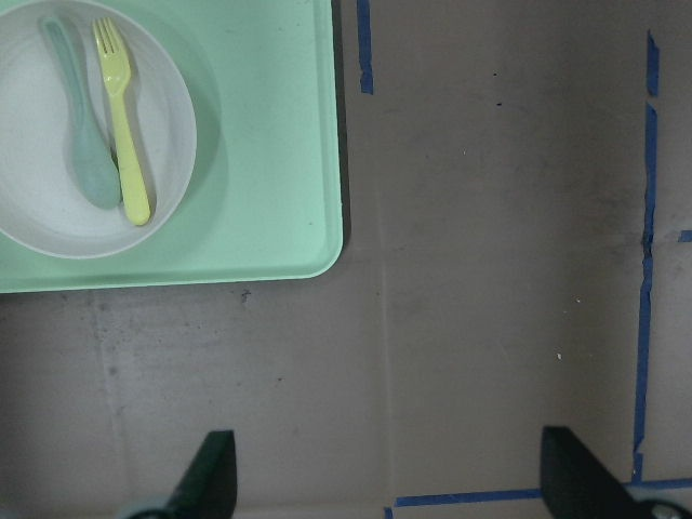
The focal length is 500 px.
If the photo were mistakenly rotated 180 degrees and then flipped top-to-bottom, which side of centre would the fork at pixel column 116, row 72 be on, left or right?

Right

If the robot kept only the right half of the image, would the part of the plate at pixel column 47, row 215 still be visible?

No

